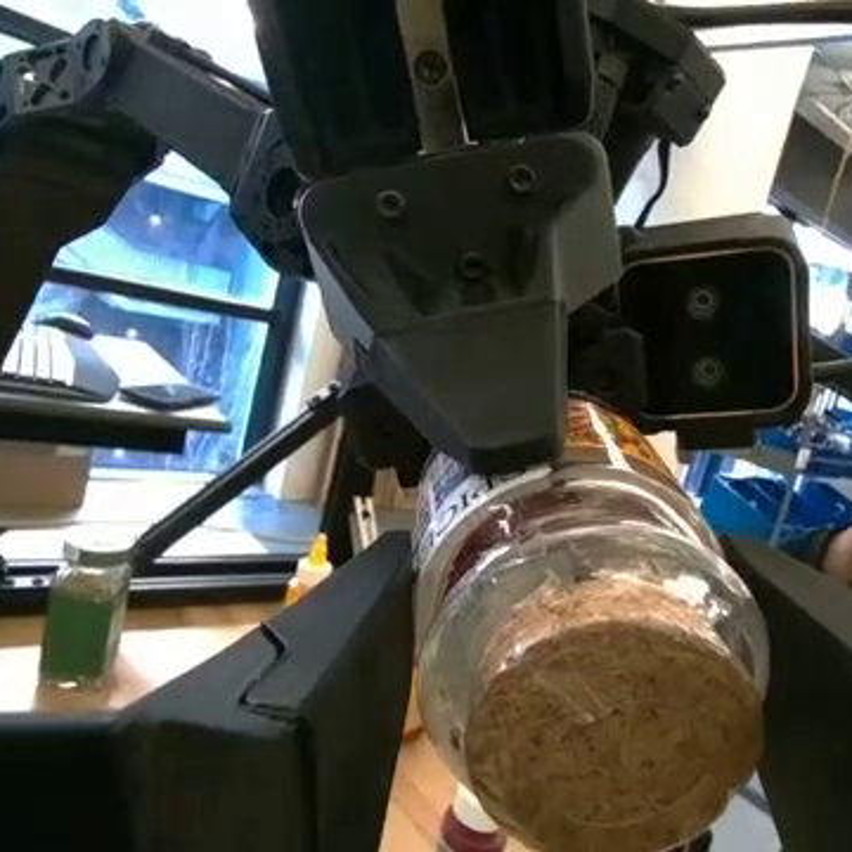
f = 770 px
Am I, at my fingertips, closer than 2 centimetres to the cork stopper seen at (611,737)?
No.

